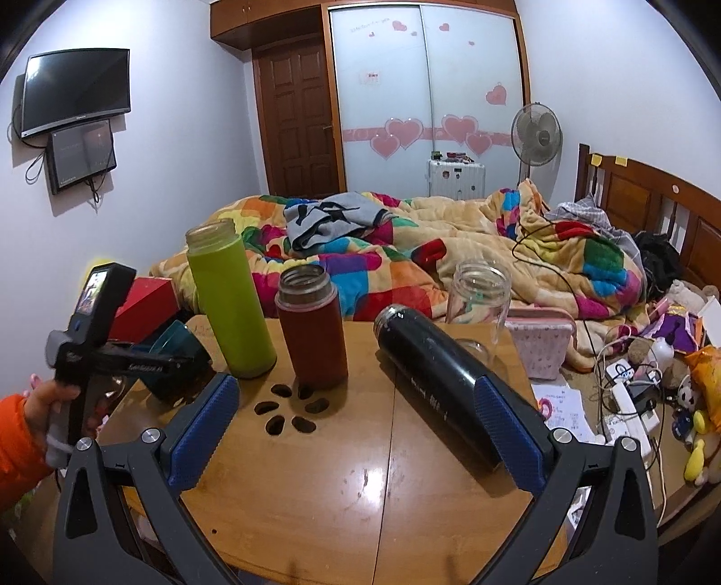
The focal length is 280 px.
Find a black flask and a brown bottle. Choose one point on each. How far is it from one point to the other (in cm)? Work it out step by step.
Black flask: pixel (433, 383), depth ≈ 23.3 cm
Brown bottle: pixel (313, 329), depth ≈ 24.8 cm
Offset across the image ≈ 11.7 cm
Depth offset = 24.8 − 23.3 = 1.5 cm
Straight-line distance = √(offset across the image² + depth offset²) = √(11.7² + 1.5²) = 11.8 cm
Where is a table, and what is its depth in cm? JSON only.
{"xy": [361, 473], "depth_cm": 20.6}
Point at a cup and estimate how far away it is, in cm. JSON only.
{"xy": [178, 347], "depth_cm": 26.6}
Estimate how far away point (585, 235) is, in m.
0.53
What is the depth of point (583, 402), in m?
0.39
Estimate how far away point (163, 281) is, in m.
0.58
